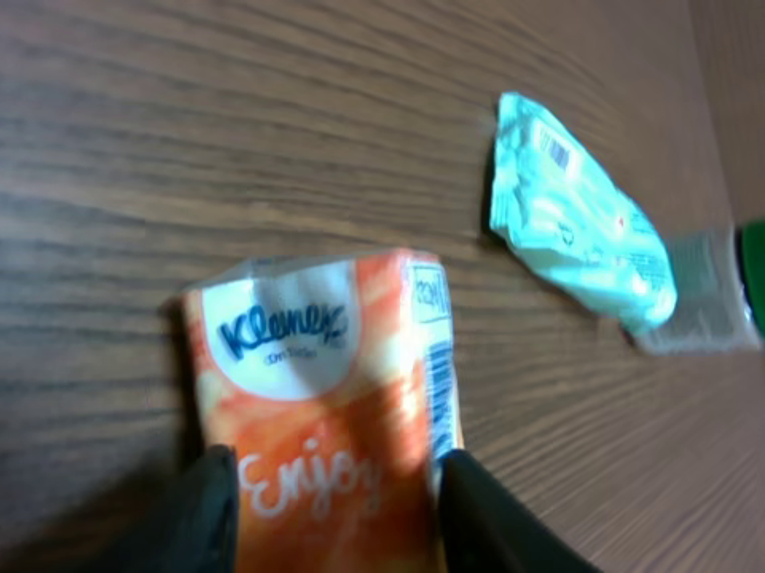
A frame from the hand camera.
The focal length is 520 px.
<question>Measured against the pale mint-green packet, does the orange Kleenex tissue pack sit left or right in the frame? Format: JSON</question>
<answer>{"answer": "left"}</answer>
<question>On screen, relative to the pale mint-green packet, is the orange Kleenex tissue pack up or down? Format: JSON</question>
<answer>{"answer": "down"}</answer>
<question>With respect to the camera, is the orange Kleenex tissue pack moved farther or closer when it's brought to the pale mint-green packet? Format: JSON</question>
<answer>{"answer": "farther"}</answer>
